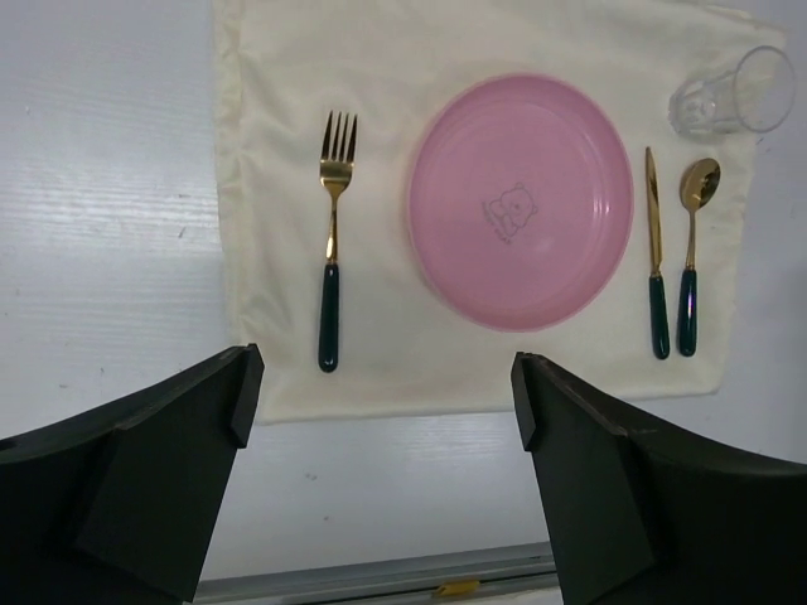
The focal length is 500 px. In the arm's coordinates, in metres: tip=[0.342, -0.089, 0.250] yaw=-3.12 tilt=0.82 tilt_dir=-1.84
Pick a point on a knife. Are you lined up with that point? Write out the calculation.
Knife: pixel (660, 330)
Spot straight below the gripper: (304, 297)
Error right in the image ≈ 0.328 m
Error up in the image ≈ -0.037 m
Image right, in the arm's axes = (cos(yaw), sin(yaw)) = (cos(-3.12), sin(-3.12)) = (-1.000, -0.022)
Image up, in the arm's axes = (-sin(yaw), cos(yaw)) = (0.022, -1.000)
Move = error right · image right + error up · image up = 0.328 · (-1.000, -0.022) + (-0.037) · (0.022, -1.000) = (-0.329, 0.030) m
New position = tip + move = (0.342, -0.089) + (-0.329, 0.030) = (0.013, -0.059) m
Distance to move = √((-0.329)² + 0.030²) = 0.330 m
Lined up (within 0.02 m)? 0.330 ≥ 0.02, so no
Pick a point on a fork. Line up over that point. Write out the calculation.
Fork: pixel (334, 160)
Spot straight below the gripper: (304, 297)
Error right in the image ≈ 0.023 m
Error up in the image ≈ 0.100 m
Image right, in the arm's axes = (cos(yaw), sin(yaw)) = (cos(-3.12), sin(-3.12)) = (-1.000, -0.022)
Image up, in the arm's axes = (-sin(yaw), cos(yaw)) = (0.022, -1.000)
Move = error right · image right + error up · image up = 0.023 · (-1.000, -0.022) + 0.100 · (0.022, -1.000) = (-0.021, -0.101) m
New position = tip + move = (0.342, -0.089) + (-0.021, -0.101) = (0.321, -0.190) m
Distance to move = √((-0.021)² + (-0.101)²) = 0.103 m
Lined up to begin with (within 0.02 m)? 0.103 ≥ 0.02, so no
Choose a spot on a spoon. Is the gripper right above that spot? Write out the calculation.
Spoon: pixel (701, 177)
Spot straight below the gripper: (304, 297)
Error right in the image ≈ 0.358 m
Error up in the image ≈ 0.105 m
Image right, in the arm's axes = (cos(yaw), sin(yaw)) = (cos(-3.12), sin(-3.12)) = (-1.000, -0.022)
Image up, in the arm's axes = (-sin(yaw), cos(yaw)) = (0.022, -1.000)
Move = error right · image right + error up · image up = 0.358 · (-1.000, -0.022) + 0.105 · (0.022, -1.000) = (-0.356, -0.113) m
New position = tip + move = (0.342, -0.089) + (-0.356, -0.113) = (-0.014, -0.202) m
Distance to move = √((-0.356)² + (-0.113)²) = 0.374 m
Lined up (within 0.02 m)? 0.374 ≥ 0.02, so no
